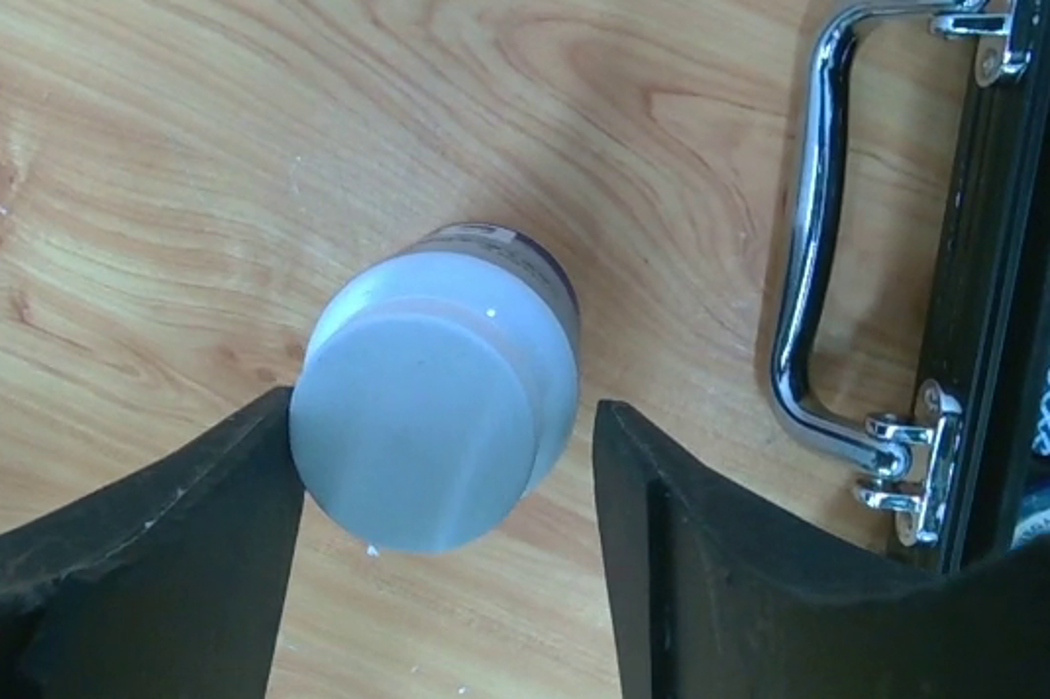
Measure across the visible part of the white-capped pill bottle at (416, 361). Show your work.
Physical size ≈ 4.3 cm
Opposite edges: (343, 288), (539, 484)
Size in pixels = √((539 - 343)² + (484 - 288)²) = 277 px
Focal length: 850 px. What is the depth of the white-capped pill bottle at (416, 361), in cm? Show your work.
Depth = focal length · physical size / size in pixels = 850 · 4.3 / 277 = 13.2 cm
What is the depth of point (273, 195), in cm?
21.3
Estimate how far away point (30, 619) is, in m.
0.061
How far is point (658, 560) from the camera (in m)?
0.091
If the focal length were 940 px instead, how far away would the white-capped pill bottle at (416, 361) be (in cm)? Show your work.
Depth = focal length · physical size / size in pixels = 940 · 4.3 / 277 = 14.6 cm
